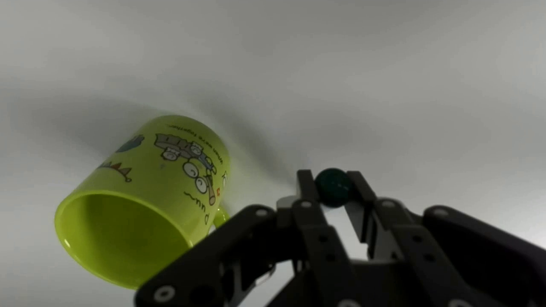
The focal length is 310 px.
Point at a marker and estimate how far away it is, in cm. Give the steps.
Location: (333, 188)
Endpoints: (327, 168), (342, 205)
Span in pixels = √((342 − 327)² + (205 − 168)²) = 40 px
True span ≈ 2.0 cm
Distance from the camera = focal length × true span ÷ span in pixels = 310 × 2.0 ÷ 40 = 15.5 cm
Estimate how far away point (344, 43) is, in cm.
19.8
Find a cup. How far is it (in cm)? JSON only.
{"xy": [149, 181], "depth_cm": 17.8}
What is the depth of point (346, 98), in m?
0.22
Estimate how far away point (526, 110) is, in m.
0.21
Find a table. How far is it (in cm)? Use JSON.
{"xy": [405, 85], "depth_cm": 20.8}
